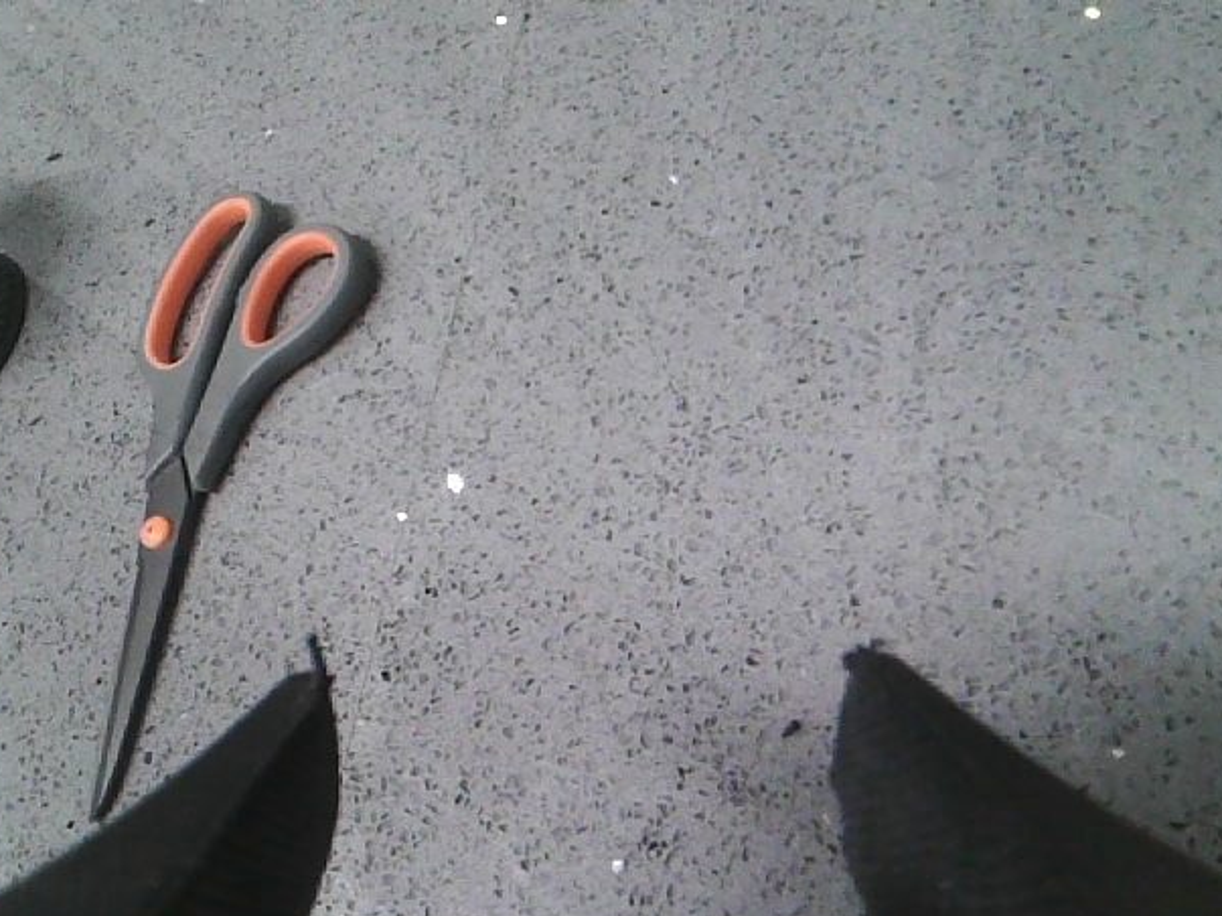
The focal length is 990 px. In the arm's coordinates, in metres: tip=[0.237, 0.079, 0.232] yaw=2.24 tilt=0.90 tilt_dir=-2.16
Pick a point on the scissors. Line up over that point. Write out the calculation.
Scissors: pixel (203, 426)
Going straight down, the gripper lands at: (797, 841)
Gap right in the picture ≈ -0.163 m
Gap up in the picture ≈ 0.129 m
Picture right, in the arm's axes = (cos(yaw), sin(yaw)) = (cos(2.24), sin(2.24)) = (-0.620, 0.784)
Picture up, in the arm's axes = (-sin(yaw), cos(yaw)) = (-0.784, -0.620)
Move = gap right × picture right + gap up × picture up = -0.163 × (-0.620, 0.784) + 0.129 × (-0.784, -0.620) = (0.000, -0.208) m
Target = tip + move = (0.237, 0.079) + (0.000, -0.208) = (0.237, -0.129) m
Distance to move = √(0.000² + (-0.208)²) = 0.208 m
Lined up before the move (within 0.02 m)? 0.208 ≥ 0.02, so no
